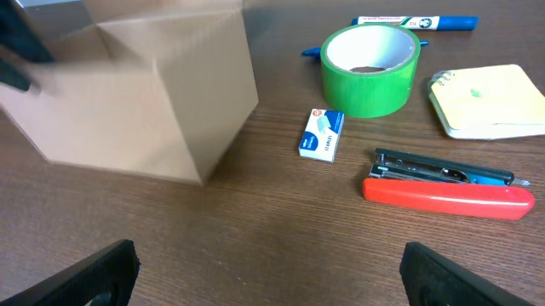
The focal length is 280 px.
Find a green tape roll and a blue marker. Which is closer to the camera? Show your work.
Green tape roll: at (368, 94), depth ≈ 25.2 cm
Blue marker: at (434, 22), depth ≈ 32.6 cm
Depths: 25.2 < 32.6
Closer: green tape roll
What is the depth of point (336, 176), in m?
0.241
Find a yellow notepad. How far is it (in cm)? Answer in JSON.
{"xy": [487, 99], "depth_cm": 23.7}
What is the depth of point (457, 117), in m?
0.232
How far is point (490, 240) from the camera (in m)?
0.184
